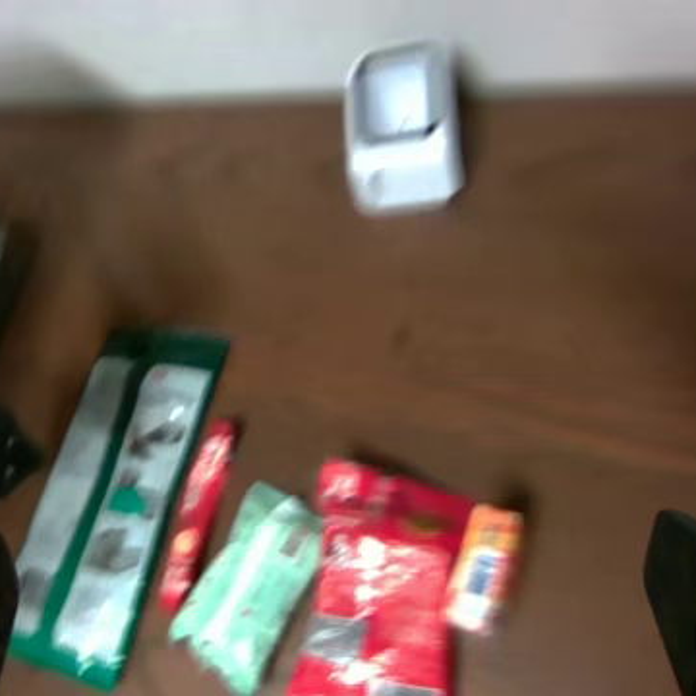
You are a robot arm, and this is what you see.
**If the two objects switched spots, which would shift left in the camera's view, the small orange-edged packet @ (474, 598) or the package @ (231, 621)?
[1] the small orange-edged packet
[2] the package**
[1] the small orange-edged packet

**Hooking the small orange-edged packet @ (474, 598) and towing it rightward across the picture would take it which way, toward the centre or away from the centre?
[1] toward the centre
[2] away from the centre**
[2] away from the centre

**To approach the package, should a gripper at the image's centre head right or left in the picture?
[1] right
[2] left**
[2] left

